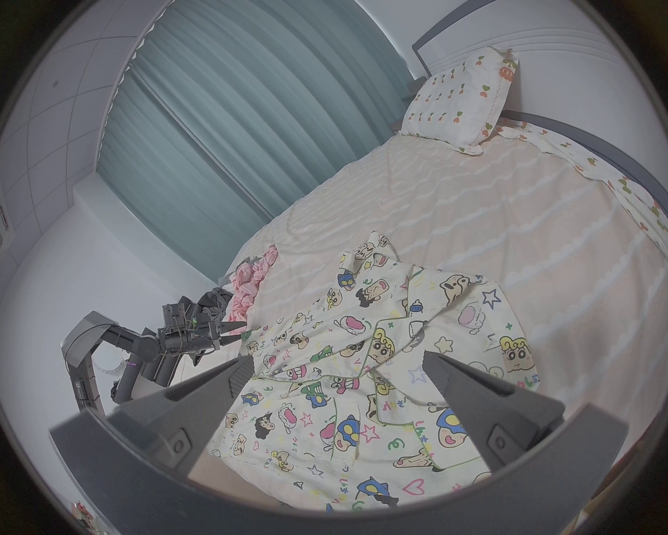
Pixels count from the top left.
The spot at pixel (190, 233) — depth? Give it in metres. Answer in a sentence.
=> The estimated depth of the spot at pixel (190, 233) from the camera is 1.83 m.
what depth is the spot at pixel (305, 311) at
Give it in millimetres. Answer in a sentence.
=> Looking through the camera, the spot at pixel (305, 311) is about 397 mm away.
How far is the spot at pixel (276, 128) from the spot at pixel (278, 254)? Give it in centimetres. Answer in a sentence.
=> The distance from the spot at pixel (276, 128) to the spot at pixel (278, 254) is 110 cm.
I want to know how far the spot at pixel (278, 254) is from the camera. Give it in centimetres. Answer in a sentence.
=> The camera sees the spot at pixel (278, 254) at a depth of 79 cm.
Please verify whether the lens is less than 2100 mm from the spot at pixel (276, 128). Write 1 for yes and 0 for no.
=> 1
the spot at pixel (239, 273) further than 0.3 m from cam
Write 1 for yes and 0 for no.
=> 1
